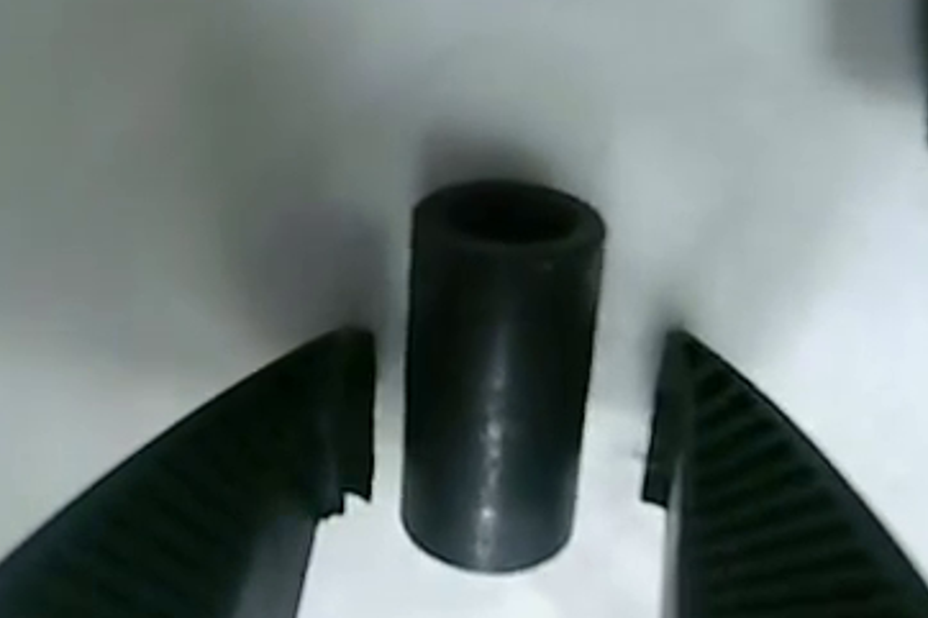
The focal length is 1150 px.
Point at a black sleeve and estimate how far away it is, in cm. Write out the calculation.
Position in the image: (498, 375)
Endpoints: (490, 573), (510, 181)
Size in the image = sqrt((510 - 490)^2 + (573 - 181)^2) = 393 px
Real size: about 4.6 cm
Depth = focal length * real size / size in the image = 1150 * 4.6 / 393 = 13.5 cm
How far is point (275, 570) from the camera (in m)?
0.106
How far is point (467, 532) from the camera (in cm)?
13.1
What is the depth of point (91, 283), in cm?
15.3
